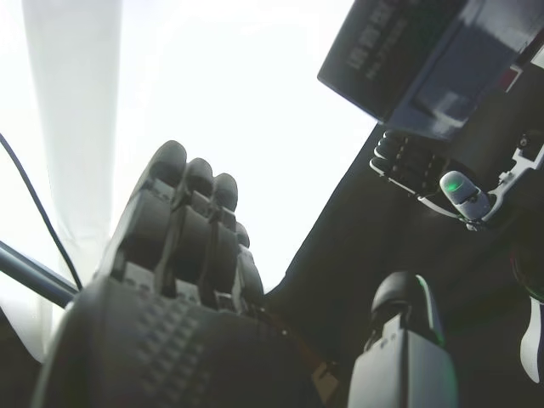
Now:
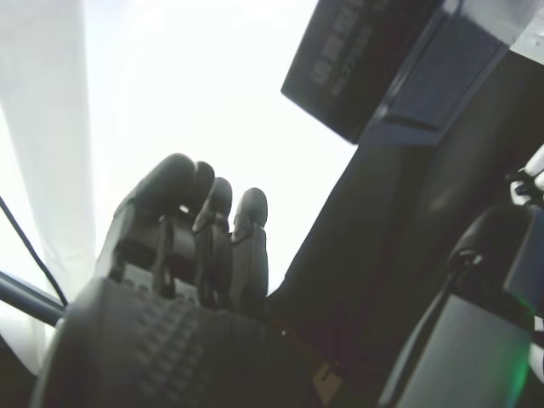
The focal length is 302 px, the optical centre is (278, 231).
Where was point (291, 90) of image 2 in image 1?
[328, 74]
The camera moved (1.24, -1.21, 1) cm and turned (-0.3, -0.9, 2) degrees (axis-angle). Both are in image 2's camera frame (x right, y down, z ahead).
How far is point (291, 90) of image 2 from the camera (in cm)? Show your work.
Match in image 1: (328, 74)
Lens distortion: too large to triangulate
Depth ≈ 8.2 cm
